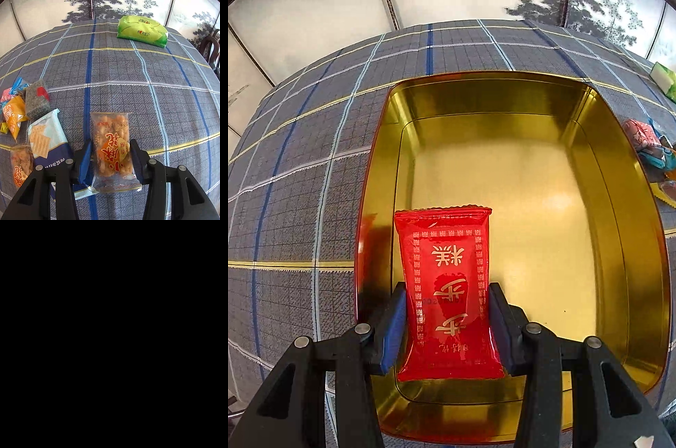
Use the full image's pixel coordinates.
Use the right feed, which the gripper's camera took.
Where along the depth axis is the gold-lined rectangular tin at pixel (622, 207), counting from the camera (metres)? About 0.124 metres.
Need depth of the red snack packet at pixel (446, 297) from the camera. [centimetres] About 10.0 centimetres.
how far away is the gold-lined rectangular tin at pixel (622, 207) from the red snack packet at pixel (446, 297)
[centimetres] About 14.5 centimetres.
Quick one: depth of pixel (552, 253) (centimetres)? About 13.5 centimetres.
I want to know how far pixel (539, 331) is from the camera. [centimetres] About 7.1 centimetres.
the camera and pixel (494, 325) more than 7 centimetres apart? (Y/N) Y.
